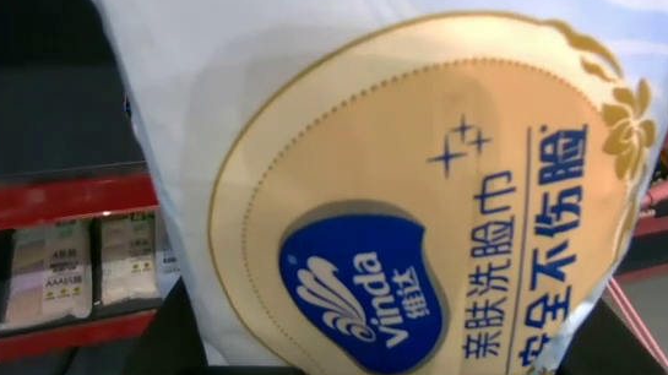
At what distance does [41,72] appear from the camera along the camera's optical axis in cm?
40.5

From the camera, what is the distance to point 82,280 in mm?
677

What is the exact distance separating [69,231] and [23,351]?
206 mm

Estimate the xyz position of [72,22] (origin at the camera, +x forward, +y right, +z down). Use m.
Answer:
(0.444, -0.293, -0.185)

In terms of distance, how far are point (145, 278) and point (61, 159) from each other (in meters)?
0.398

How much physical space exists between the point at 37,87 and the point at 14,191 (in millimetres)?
122

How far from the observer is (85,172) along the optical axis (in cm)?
35.5

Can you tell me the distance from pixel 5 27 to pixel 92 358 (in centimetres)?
82.8

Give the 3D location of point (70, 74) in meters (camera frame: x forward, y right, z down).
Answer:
(0.409, -0.273, -0.117)

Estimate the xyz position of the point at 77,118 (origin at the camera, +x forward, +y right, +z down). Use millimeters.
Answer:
(383, -248, -67)

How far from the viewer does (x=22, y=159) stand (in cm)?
35.0

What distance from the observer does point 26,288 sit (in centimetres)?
65.2

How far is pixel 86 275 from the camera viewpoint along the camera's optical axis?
68.4 cm

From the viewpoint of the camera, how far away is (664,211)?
97.3cm

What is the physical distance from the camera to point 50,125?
37.4 cm

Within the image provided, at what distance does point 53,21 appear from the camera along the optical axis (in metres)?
0.440
